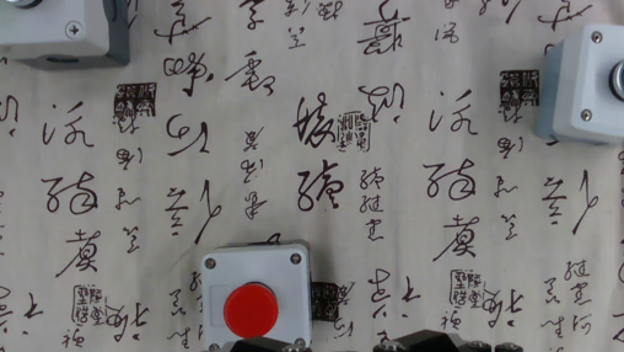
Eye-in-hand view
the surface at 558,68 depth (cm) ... 40.7
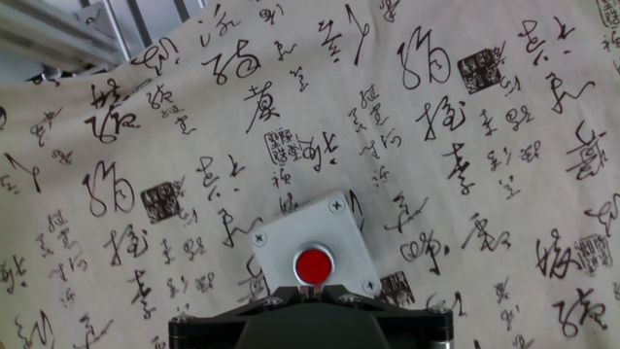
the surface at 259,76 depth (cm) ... 37.7
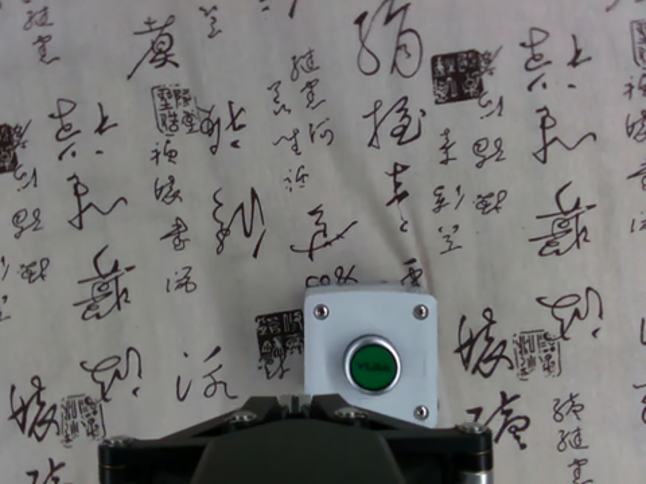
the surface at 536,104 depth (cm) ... 38.7
